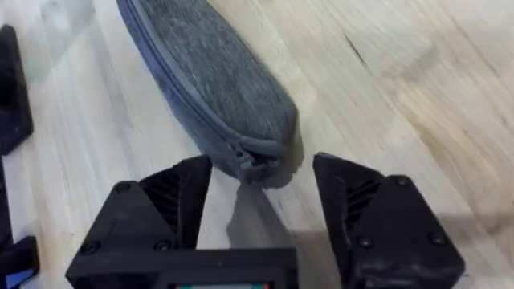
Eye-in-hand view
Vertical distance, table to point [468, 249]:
0.0 centimeters.
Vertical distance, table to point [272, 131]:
4.7 centimeters.
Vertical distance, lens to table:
23.1 centimeters.
